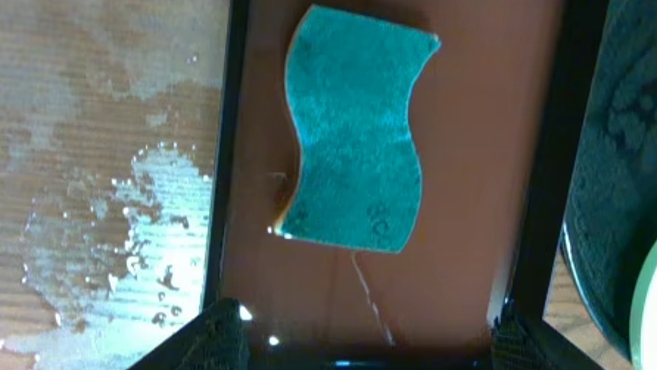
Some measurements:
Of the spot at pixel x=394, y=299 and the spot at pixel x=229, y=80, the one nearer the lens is the spot at pixel x=229, y=80.
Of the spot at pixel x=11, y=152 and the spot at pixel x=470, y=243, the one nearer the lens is the spot at pixel x=11, y=152.
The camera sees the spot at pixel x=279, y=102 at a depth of 25.2 centimeters.
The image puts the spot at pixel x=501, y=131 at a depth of 27.2 centimeters.
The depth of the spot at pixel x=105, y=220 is 26.2 centimeters.
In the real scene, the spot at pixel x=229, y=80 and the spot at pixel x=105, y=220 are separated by 10.5 centimeters, point to point.
